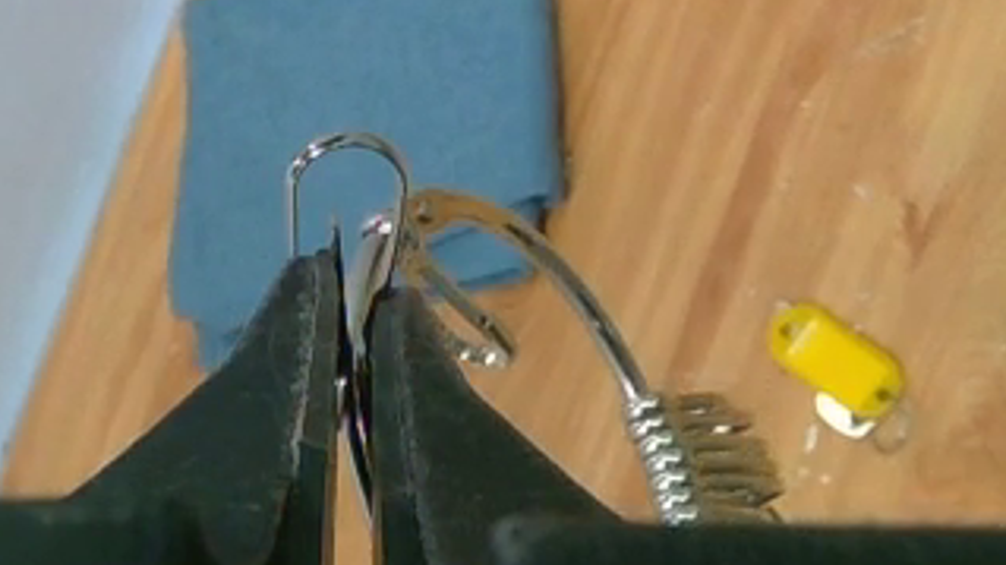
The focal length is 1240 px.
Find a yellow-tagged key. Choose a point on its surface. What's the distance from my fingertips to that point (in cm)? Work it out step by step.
Where the fingertips would meet: pixel (357, 297), depth ≈ 14.9 cm
Yellow-tagged key: pixel (818, 345), depth ≈ 39.7 cm
Forward = object depth - fingertip depth = 39.7 - 14.9 = 24.8 cm
Right of the fingertips ≈ 14.8 cm
Down from the fingertips ≈ 4.7 cm
Total distance = sqrt(forward^2 + right^2 + down^2) = sqrt(24.8^2 + 14.8^2 + 4.7^2) = 29.3 cm
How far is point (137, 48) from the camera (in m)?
0.803
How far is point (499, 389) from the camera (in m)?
0.501
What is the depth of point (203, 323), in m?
0.632
